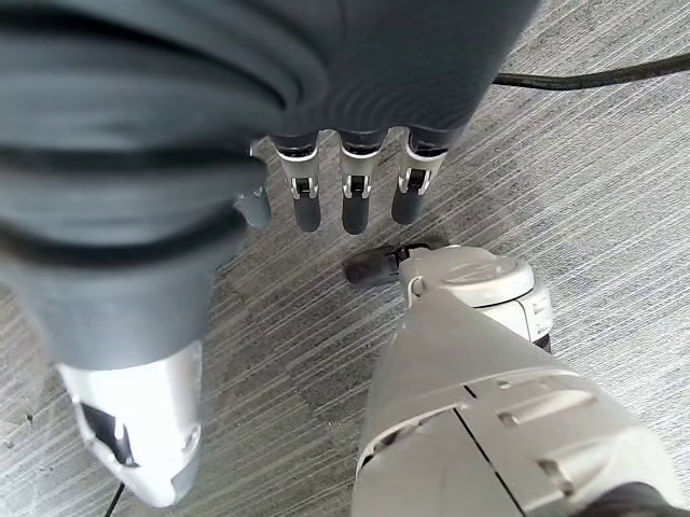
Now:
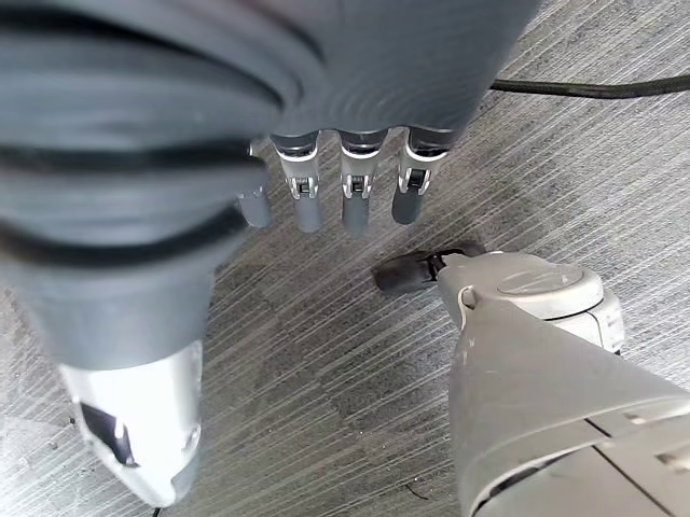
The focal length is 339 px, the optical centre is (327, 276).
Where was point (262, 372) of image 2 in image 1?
[231, 365]
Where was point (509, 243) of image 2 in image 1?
[472, 239]
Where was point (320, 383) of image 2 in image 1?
[290, 376]
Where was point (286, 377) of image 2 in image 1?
[255, 370]
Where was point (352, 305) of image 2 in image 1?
[322, 297]
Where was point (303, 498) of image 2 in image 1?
[271, 491]
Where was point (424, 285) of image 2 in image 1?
[392, 278]
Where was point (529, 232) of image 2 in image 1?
[491, 228]
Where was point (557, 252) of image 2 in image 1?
[517, 248]
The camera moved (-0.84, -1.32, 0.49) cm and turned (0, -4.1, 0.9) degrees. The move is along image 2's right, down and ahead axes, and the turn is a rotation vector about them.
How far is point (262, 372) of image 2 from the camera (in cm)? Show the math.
Match in image 1: (231, 365)
Lens distortion: small
Without the rotation = (231, 365) rotated by (0, 4.1, -0.9) degrees = (258, 365)
Disparity in y = 365 - 372 = -7 px, too small to triangulate
Depth by eye: about 68.3 cm
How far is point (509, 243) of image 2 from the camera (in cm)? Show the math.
Match in image 1: (472, 239)
Lens distortion: small
Without the rotation = (472, 239) rotated by (0, 4.1, -0.9) degrees = (501, 235)
Disparity in x = 501 - 509 = -8 px, too small to triangulate
Depth by eye: about 52.7 cm
